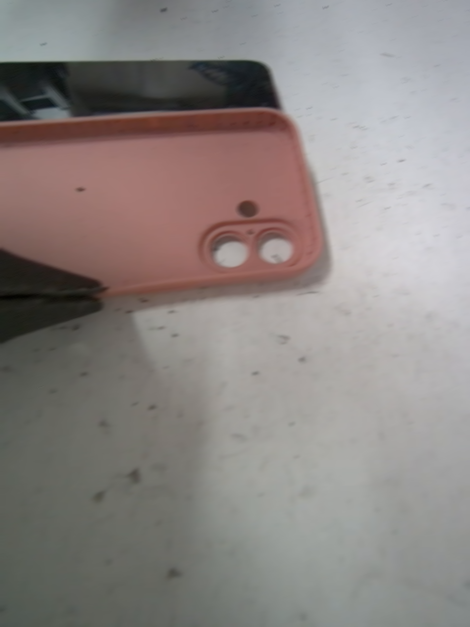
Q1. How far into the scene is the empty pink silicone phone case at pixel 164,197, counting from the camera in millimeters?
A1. 109mm

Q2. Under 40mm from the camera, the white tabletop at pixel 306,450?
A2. no

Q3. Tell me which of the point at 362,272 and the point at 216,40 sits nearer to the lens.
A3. the point at 362,272

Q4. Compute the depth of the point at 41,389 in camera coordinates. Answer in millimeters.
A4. 88mm

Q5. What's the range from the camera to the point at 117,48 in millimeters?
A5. 154mm

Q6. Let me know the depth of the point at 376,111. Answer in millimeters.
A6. 147mm

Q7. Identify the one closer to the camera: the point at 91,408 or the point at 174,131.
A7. the point at 91,408

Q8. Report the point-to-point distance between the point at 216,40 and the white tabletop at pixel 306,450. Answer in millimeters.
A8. 240mm

